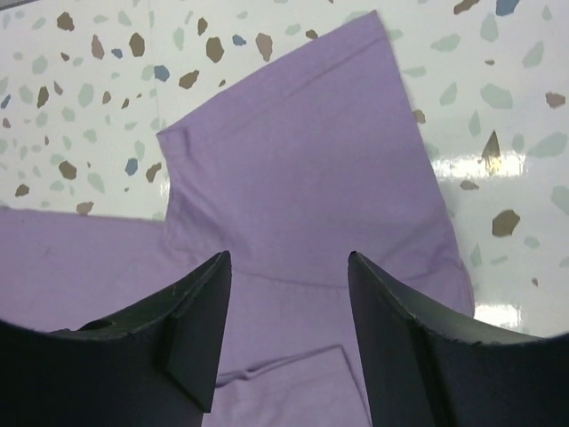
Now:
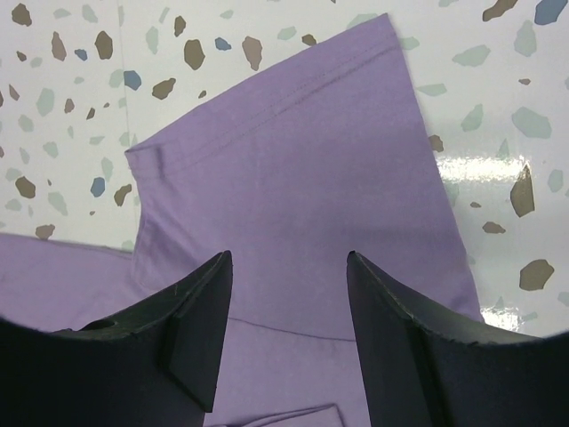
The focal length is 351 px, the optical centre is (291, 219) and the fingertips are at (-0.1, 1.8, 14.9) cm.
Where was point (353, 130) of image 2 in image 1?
[350, 108]
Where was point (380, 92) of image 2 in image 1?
[372, 76]
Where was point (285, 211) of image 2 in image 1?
[294, 179]
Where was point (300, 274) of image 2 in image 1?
[307, 233]
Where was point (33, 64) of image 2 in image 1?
[75, 63]
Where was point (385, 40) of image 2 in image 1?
[374, 32]
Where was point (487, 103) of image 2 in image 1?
[460, 81]
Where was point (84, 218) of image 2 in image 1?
[120, 194]
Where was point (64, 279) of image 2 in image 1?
[102, 249]
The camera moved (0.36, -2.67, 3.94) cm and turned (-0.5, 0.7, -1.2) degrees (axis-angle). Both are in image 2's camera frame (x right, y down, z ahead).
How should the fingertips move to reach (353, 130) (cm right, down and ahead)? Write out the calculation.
Same point in image 1: (350, 108)
Lens distortion: small
Corrected for the turn = (350, 108) rotated by (0.5, -0.7, 1.2) degrees = (348, 106)
Disparity in y = 106 - 130 = -24 px
Pixels from centre = 106 - 219 = -113 px
Depth = (focal length * move down - pixels from centre * move ahead) / disparity = (351 * (-2.67) - (-113) * 3.94) / (-24) = (-937.17 - (-445.22)) / (-24) = -491.95 / (-24) = 20.5 cm
Right of the camera = (x - centre x) * depth / focal length = (353 - 291) * 20.5 / 351 = 3.6 cm
Down from the camera = (y - centre y) * depth / focal length = (130 - 219) * 20.5 / 351 = -5.2 cm
From the fingertips = (right, down, depth) - fingertips = (3.6, -5.2, 20.5) - (-0.1, 1.8, 14.9) = (3.7, -7.0, 5.6) cm
Between the fingers? no
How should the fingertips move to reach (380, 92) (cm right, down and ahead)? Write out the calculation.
Same point in image 1: (372, 76)
Lens distortion: small, but the parallax is too slight for a reliable depth
Estimated depth ~ 19.6 cm
Right of the camera = (x - centre x) * depth / focal length = (380 - 291) * 19.6 / 351 = 5.0 cm
Down from the camera = (y - centre y) * depth / focal length = (92 - 219) * 19.6 / 351 = -7.1 cm
From the fingertips = (right, down, depth) - fingertips = (5.0, -7.1, 19.6) - (-0.1, 1.8, 14.9) = (5.1, -8.9, 4.7) cm
Between the fingers? no
